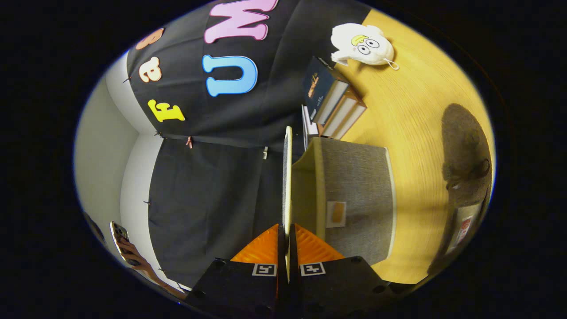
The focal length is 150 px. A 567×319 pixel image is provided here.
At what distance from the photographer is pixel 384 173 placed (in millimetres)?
213

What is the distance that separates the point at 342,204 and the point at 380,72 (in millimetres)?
365

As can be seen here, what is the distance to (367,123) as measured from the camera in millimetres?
316

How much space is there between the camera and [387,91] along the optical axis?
0.748 feet

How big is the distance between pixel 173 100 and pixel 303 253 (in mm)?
1197

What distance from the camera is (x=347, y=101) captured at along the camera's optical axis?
29.9cm

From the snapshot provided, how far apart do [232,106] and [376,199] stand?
0.942 metres

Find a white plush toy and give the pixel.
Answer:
(360, 44)

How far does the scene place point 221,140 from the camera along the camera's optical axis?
113.5 centimetres

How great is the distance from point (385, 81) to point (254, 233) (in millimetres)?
1121

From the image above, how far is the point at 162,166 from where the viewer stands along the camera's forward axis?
3.277 ft

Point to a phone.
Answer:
[120,241]

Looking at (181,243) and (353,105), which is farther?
(181,243)

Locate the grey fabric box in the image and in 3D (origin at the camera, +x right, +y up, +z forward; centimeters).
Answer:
(359, 186), at (10.4, -3.5, 19.3)

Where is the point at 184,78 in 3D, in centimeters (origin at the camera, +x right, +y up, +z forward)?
(-62.2, 59.5, 54.1)

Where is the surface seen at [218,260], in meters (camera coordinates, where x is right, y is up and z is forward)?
(-0.042, -0.066, 0.061)

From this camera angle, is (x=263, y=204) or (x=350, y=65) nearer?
(x=350, y=65)

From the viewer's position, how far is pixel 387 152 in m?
0.234

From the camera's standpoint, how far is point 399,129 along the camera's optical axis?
0.702 ft

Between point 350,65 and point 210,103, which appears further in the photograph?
point 210,103
